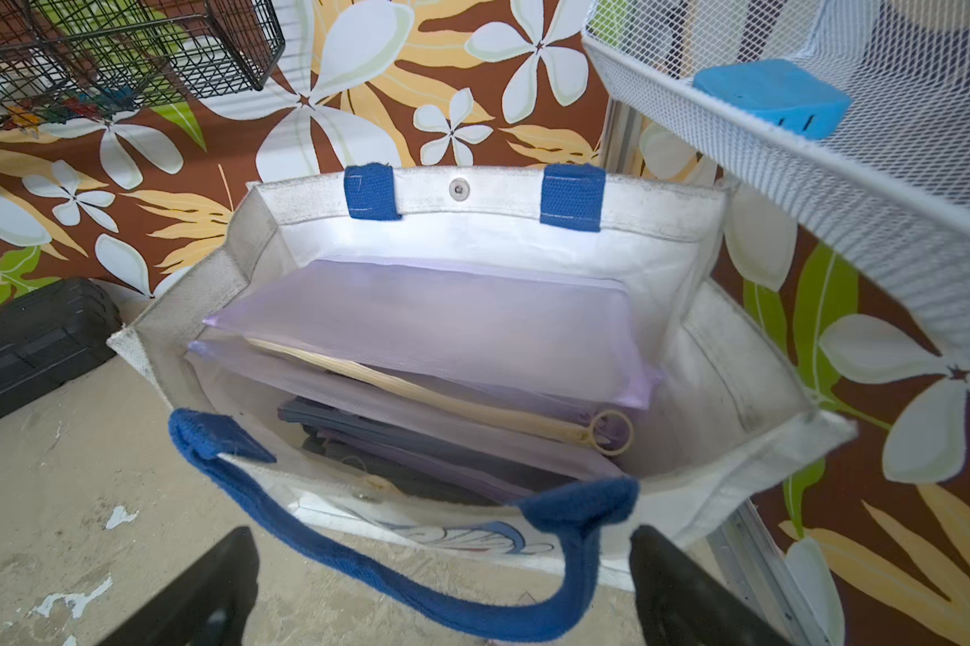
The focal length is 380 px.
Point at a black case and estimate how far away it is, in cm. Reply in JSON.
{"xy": [5, 357], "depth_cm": 44.7}
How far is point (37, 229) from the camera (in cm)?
52.1
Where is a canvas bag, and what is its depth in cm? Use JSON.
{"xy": [709, 350], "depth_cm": 16.3}
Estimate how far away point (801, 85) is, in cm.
19.3
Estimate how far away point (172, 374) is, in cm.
18.3
